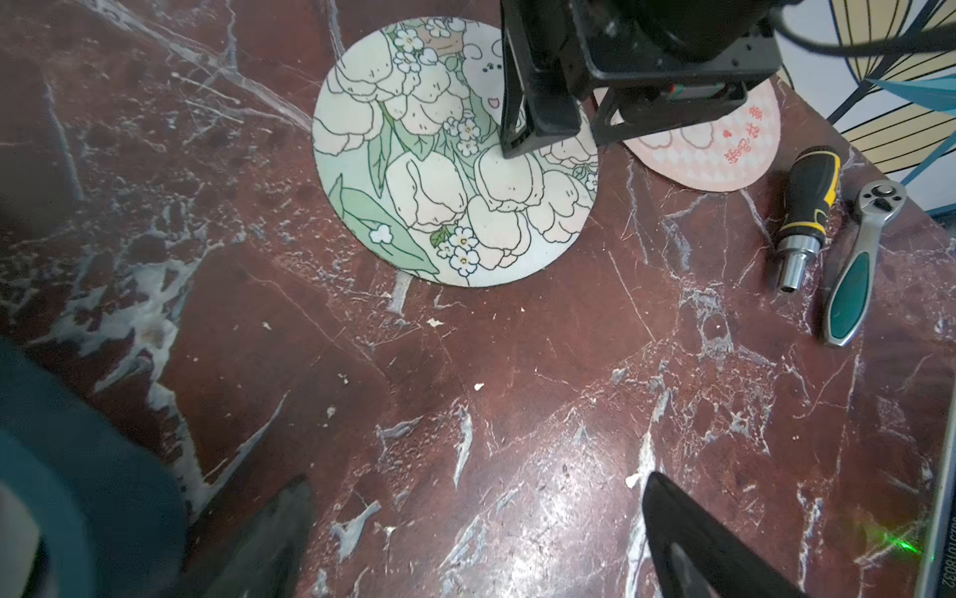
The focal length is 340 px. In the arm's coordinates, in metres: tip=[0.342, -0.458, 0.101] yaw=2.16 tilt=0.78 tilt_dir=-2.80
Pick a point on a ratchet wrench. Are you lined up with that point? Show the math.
Ratchet wrench: pixel (859, 259)
Where the gripper would land if it went straight down: (441, 448)
Error right in the picture ≈ 0.305 m
Error up in the picture ≈ 0.113 m
Picture right, in the arm's axes = (cos(yaw), sin(yaw)) = (cos(2.16), sin(2.16)) = (-0.556, 0.831)
Picture up, in the arm's axes = (-sin(yaw), cos(yaw)) = (-0.831, -0.556)
Move = error right · picture right + error up · picture up = 0.305 · (-0.556, 0.831) + 0.113 · (-0.831, -0.556) = (-0.263, 0.191) m
Target = tip + move = (0.342, -0.458) + (-0.263, 0.191) = (0.079, -0.267) m
Length of the move = √((-0.263)² + 0.191²) = 0.325 m
Lined up (within 0.02 m)? 0.325 ≥ 0.02, so no
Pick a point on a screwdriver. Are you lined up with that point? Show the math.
Screwdriver: pixel (807, 207)
Where the gripper would land if it went straight down: (441, 448)
Error right in the picture ≈ 0.256 m
Error up in the picture ≈ 0.143 m
Picture right, in the arm's axes = (cos(yaw), sin(yaw)) = (cos(2.16), sin(2.16)) = (-0.556, 0.831)
Picture up, in the arm's axes = (-sin(yaw), cos(yaw)) = (-0.831, -0.556)
Move = error right · picture right + error up · picture up = 0.256 · (-0.556, 0.831) + 0.143 · (-0.831, -0.556) = (-0.261, 0.133) m
Target = tip + move = (0.342, -0.458) + (-0.261, 0.133) = (0.081, -0.325) m
Length of the move = √((-0.261)² + 0.133²) = 0.293 m
Lined up (within 0.02 m)? 0.293 ≥ 0.02, so no
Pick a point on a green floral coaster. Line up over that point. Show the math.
Green floral coaster: pixel (449, 155)
Where the gripper would land if it went straight down: (441, 448)
Error right in the picture ≈ 0.002 m
Error up in the picture ≈ 0.159 m
Picture right, in the arm's axes = (cos(yaw), sin(yaw)) = (cos(2.16), sin(2.16)) = (-0.556, 0.831)
Picture up, in the arm's axes = (-sin(yaw), cos(yaw)) = (-0.831, -0.556)
Move = error right · picture right + error up · picture up = 0.002 · (-0.556, 0.831) + 0.159 · (-0.831, -0.556) = (-0.133, -0.087) m
Target = tip + move = (0.342, -0.458) + (-0.133, -0.087) = (0.209, -0.545) m
Length of the move = √((-0.133)² + (-0.087)²) = 0.159 m
Lined up already (within 0.02 m)? 0.159 ≥ 0.02, so no
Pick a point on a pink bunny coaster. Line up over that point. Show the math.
Pink bunny coaster: pixel (725, 145)
Where the gripper would land if it went straight down: (441, 448)
Error right in the picture ≈ 0.218 m
Error up in the picture ≈ 0.201 m
Picture right, in the arm's axes = (cos(yaw), sin(yaw)) = (cos(2.16), sin(2.16)) = (-0.556, 0.831)
Picture up, in the arm's axes = (-sin(yaw), cos(yaw)) = (-0.831, -0.556)
Move = error right · picture right + error up · picture up = 0.218 · (-0.556, 0.831) + 0.201 · (-0.831, -0.556) = (-0.288, 0.069) m
Target = tip + move = (0.342, -0.458) + (-0.288, 0.069) = (0.054, -0.389) m
Length of the move = √((-0.288)² + 0.069²) = 0.296 m
Lined up already (within 0.02 m)? 0.296 ≥ 0.02, so no
